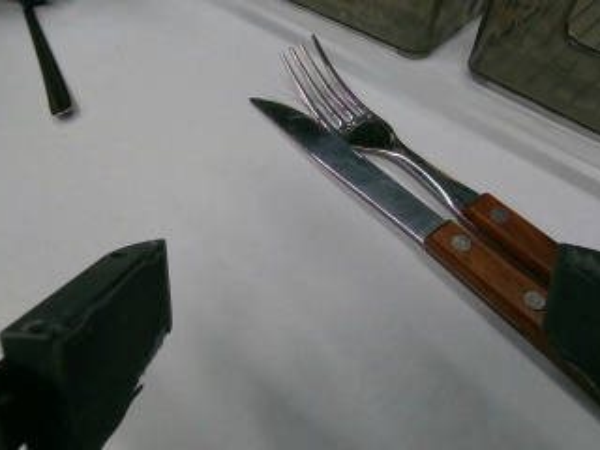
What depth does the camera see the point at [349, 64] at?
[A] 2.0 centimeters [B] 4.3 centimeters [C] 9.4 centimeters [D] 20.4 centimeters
[D]
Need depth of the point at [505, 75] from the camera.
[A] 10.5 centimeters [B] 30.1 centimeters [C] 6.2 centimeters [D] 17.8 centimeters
[D]
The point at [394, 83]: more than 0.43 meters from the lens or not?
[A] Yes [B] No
[B]
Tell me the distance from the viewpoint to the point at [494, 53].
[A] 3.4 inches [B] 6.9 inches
[B]
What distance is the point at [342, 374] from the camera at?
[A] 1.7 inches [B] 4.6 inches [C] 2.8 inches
[B]
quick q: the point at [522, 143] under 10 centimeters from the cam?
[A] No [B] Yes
[A]
